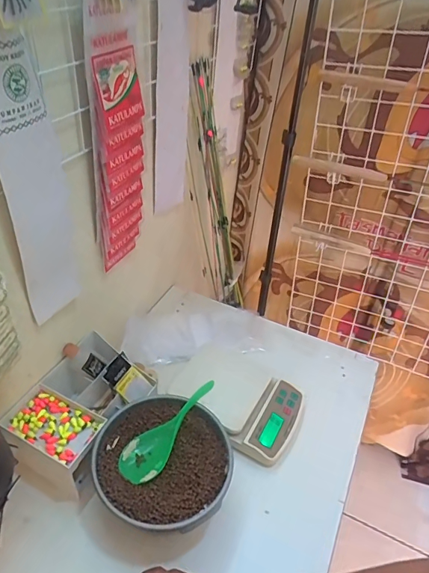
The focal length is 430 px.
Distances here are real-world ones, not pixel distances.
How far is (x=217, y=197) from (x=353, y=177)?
0.964ft

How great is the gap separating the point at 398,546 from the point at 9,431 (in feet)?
3.916

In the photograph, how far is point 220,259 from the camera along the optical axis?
102.3cm

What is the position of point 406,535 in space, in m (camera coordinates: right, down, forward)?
(0.559, 0.727, 1.290)

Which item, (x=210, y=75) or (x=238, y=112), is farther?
(x=238, y=112)

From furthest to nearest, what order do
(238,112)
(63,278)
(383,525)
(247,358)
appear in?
1. (383,525)
2. (238,112)
3. (247,358)
4. (63,278)

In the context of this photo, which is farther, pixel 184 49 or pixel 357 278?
pixel 357 278

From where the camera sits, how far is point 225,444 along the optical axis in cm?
63.3

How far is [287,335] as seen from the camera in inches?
36.57

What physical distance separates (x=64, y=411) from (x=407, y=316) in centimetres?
87.1

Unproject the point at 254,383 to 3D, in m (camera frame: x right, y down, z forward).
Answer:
(0.081, 0.199, 0.885)

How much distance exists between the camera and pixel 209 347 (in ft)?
2.837

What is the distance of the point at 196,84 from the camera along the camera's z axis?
0.800m

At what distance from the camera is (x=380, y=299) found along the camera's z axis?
1120 mm

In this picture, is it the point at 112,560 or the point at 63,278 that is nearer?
the point at 112,560

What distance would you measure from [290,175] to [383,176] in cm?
22.4

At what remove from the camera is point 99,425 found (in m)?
0.650

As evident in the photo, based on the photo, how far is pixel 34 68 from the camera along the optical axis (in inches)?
18.53

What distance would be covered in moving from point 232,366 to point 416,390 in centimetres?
72.6

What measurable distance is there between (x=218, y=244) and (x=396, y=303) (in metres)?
0.482

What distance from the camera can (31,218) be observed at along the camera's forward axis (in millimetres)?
630

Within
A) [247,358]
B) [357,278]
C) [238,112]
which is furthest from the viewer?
[357,278]

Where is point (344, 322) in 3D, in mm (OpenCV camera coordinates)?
(357, 100, 1202)
